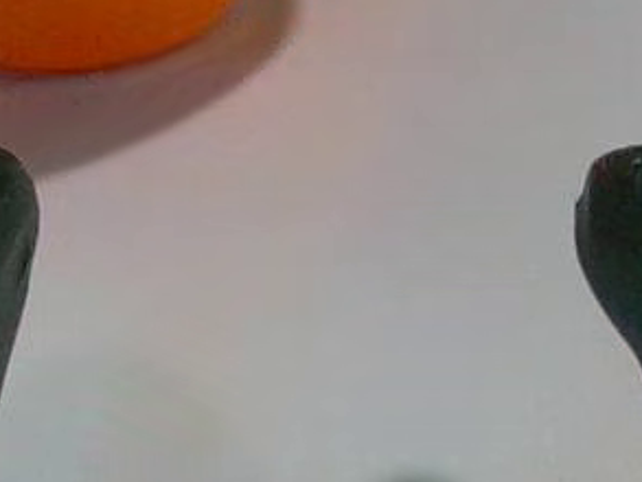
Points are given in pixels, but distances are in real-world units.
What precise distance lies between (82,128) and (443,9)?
123 mm

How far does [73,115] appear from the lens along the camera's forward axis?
0.784 ft

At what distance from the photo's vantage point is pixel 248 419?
14.9 cm

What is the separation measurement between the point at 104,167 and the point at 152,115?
2.8 cm

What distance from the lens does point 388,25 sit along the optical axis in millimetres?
275

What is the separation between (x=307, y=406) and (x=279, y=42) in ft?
0.485

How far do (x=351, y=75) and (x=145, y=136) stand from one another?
0.062m

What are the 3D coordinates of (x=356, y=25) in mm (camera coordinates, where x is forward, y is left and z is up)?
(276, -11, 68)

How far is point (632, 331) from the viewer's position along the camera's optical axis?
0.100m

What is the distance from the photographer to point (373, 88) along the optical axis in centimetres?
24.2

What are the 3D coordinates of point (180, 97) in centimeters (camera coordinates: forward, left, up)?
(24.5, 3.9, 4.0)

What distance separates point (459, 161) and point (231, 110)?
0.065 meters

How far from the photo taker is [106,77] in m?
0.257

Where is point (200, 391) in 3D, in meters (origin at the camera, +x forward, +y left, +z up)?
(0.154, 0.021, -0.025)

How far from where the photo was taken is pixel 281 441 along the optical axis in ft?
0.478

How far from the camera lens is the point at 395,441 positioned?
145 millimetres

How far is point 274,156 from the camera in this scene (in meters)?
0.216
